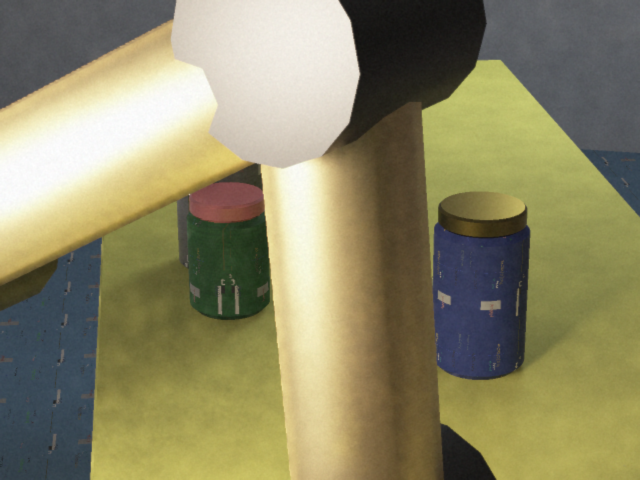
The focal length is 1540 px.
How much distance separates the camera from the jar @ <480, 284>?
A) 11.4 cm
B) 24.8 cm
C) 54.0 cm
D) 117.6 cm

D)

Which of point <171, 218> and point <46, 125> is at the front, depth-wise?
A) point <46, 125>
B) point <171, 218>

A)

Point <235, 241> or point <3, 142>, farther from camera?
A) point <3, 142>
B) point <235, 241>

B)

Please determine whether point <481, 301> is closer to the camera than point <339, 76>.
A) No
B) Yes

A)

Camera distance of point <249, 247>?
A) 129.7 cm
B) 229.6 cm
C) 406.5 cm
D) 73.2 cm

A)

